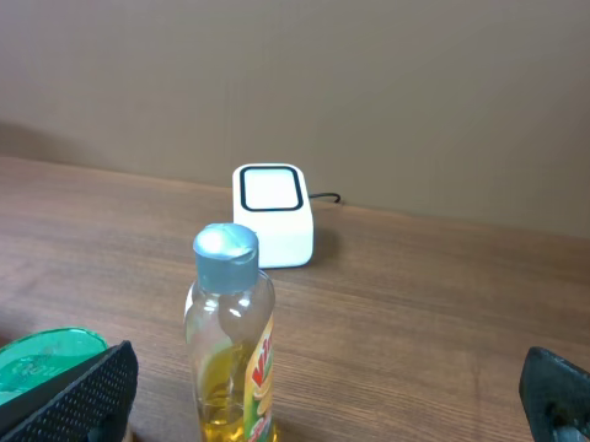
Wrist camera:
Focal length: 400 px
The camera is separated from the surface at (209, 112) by 64.5cm.
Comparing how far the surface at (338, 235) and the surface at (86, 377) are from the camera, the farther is the surface at (338, 235).
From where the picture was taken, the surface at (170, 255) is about 48.7cm away.
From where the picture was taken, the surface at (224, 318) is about 20.1cm away.
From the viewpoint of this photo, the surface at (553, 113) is 49.9cm away.
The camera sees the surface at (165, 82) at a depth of 64.6cm.
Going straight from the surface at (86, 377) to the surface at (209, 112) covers 60.8cm.
